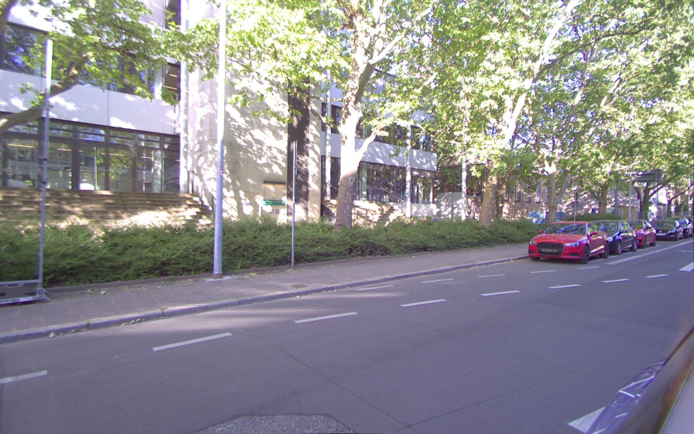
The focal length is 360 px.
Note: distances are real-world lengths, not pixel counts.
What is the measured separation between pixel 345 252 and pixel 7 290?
24.2 feet

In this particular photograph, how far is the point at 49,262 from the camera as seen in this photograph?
6381 millimetres

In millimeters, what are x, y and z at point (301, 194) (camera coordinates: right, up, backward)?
(-2198, 945, -19117)

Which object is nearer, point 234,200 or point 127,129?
point 234,200

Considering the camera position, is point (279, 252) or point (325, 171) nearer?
point (279, 252)

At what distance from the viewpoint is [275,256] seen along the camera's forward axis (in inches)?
359

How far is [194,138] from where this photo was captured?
1687cm

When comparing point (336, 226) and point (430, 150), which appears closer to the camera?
point (336, 226)

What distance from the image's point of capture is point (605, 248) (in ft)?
44.4

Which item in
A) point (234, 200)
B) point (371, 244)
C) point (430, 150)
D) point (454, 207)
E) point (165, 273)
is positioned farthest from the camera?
point (454, 207)

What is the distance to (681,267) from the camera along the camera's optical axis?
10735 mm

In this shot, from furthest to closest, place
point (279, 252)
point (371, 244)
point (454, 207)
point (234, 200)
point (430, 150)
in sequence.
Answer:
point (454, 207), point (430, 150), point (234, 200), point (371, 244), point (279, 252)

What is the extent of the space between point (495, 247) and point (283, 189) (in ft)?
34.1

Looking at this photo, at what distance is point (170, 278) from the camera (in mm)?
7492

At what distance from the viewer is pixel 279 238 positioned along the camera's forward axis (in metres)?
9.91

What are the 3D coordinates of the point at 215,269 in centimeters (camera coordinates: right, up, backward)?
(-278, -121, -791)

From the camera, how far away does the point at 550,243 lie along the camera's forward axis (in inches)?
483

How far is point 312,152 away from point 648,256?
15.4 meters

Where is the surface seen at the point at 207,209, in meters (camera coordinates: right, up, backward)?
(-6.22, 0.14, -16.50)

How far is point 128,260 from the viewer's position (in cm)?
734

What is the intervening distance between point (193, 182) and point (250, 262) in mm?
9693

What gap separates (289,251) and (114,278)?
13.0 ft

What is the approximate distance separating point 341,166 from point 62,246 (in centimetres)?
728
